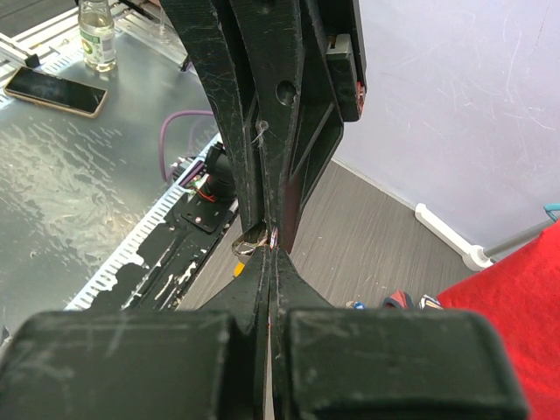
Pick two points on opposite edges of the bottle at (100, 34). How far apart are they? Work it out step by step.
True span ≈ 6.0 cm
Edges: (82, 36), (114, 34)
Span in the image = √((114 - 82)² + (36 - 34)²) = 32 px
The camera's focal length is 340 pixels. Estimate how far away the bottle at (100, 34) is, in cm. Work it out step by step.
Depth = focal length · true span / span in the image = 340 · 6.0 / 32 = 63.8 cm
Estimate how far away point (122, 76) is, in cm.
75.5
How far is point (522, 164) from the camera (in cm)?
71.7
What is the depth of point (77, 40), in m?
0.765
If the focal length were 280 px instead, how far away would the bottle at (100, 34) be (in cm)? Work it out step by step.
Depth = focal length · true span / span in the image = 280 · 6.0 / 32 = 52.5 cm
